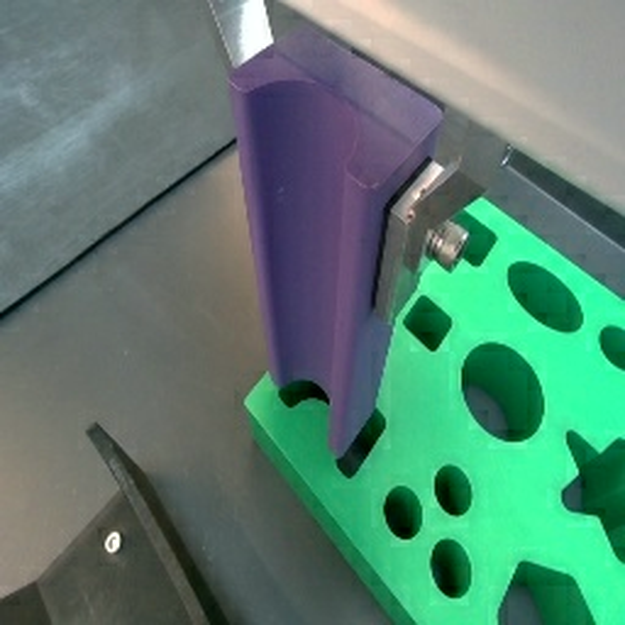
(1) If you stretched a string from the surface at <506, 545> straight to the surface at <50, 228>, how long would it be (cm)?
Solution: 39.3 cm
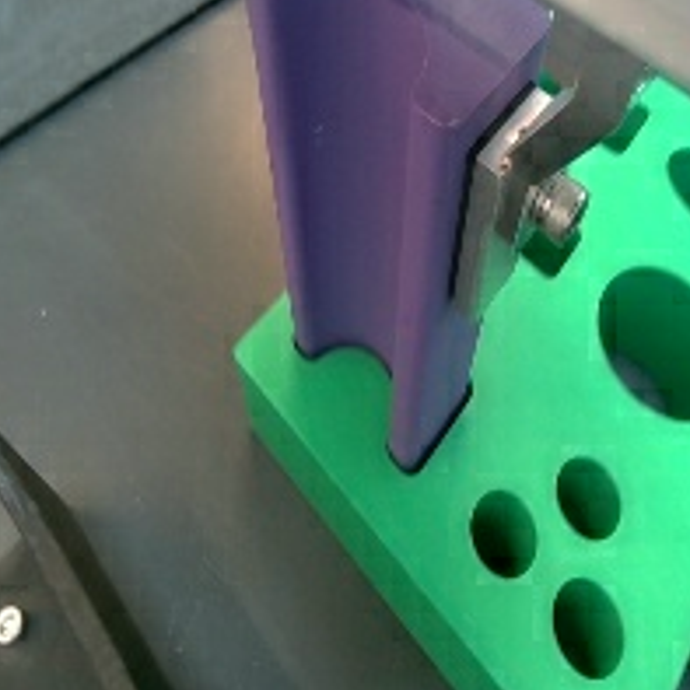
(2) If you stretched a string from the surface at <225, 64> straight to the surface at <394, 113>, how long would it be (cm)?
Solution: 25.1 cm
